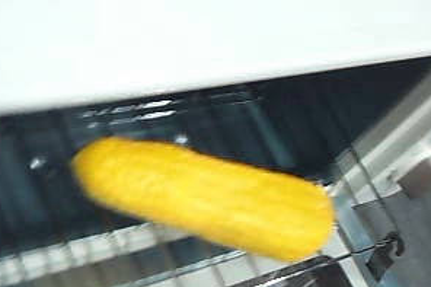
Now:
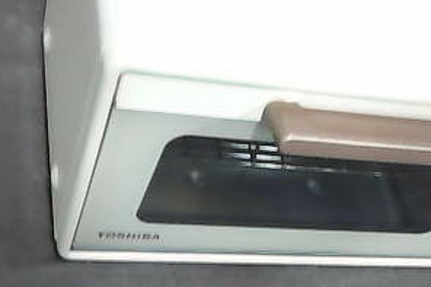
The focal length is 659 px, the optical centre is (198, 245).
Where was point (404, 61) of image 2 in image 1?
[318, 8]
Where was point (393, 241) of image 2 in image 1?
hidden
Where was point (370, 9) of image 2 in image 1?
out of view
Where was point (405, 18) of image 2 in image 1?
out of view
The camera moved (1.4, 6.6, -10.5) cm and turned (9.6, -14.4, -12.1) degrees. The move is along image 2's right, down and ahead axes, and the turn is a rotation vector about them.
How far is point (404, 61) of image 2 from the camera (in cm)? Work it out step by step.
In image 1: (318, 8)
Lens distortion: small
Corrected for the turn = (318, 8) rotated by (-9.6, 14.4, 12.1) degrees = (530, 160)
Parallax in x = 530 - 404 = 126 px
Pixels from centre = 530 - 198 = 332 px
Depth = (focal length · move right - pixels from centre · move ahead) / parallax = (659 · 1.4 - 332 · (-10.5)) / 126 = (922.6 - (-3486)) / 126 = 4408.6 / 126 = 35.0 cm
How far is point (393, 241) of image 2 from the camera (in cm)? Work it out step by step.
In image 1: hidden, so can't triangulate
Depth ≈ 48.3 cm
